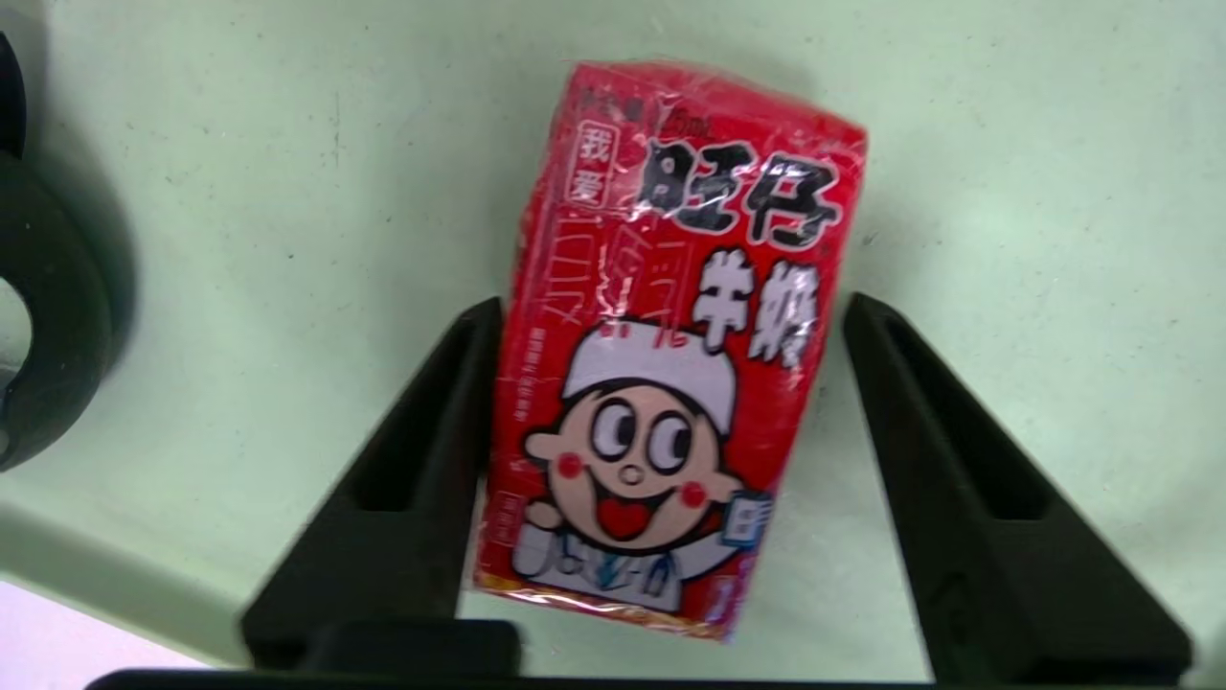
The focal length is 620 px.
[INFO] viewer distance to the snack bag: 85 millimeters
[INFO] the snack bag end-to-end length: 83 millimeters
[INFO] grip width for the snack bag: 45 millimeters
